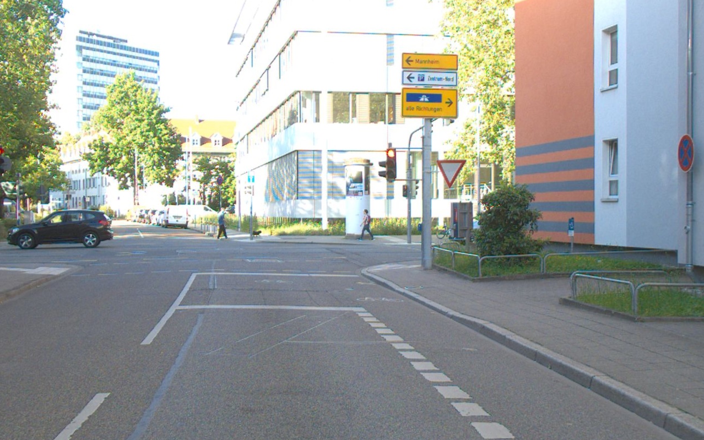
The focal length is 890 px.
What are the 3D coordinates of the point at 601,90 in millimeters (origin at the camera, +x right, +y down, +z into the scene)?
(6638, -3277, 23848)

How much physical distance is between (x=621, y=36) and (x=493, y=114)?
2150 centimetres

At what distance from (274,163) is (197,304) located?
56348 millimetres

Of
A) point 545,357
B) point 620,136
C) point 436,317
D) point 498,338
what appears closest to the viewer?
point 545,357

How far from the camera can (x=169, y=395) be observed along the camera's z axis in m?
7.50

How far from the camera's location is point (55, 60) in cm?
4584

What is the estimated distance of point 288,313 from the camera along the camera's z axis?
1400 cm

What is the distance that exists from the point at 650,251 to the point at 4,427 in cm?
1639

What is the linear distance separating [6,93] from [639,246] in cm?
3241

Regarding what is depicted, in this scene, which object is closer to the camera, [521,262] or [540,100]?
[521,262]

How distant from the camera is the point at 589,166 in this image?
970 inches

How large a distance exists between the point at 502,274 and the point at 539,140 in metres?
9.03

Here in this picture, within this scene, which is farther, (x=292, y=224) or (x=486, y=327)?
(x=292, y=224)

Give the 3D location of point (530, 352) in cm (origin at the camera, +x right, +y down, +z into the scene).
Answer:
(207, 146, 1036)

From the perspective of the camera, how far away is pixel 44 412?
6.98 m

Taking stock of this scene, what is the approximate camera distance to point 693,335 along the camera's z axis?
1047cm

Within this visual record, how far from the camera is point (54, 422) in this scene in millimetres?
6564

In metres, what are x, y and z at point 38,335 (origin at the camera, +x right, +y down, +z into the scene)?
(-4.22, 1.48, 11.84)

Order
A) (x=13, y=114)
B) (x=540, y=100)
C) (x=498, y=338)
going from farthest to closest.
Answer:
(x=13, y=114), (x=540, y=100), (x=498, y=338)

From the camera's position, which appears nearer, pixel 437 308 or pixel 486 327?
pixel 486 327

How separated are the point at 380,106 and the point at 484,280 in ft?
153

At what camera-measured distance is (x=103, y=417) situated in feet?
22.0

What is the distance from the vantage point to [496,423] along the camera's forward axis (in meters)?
6.78
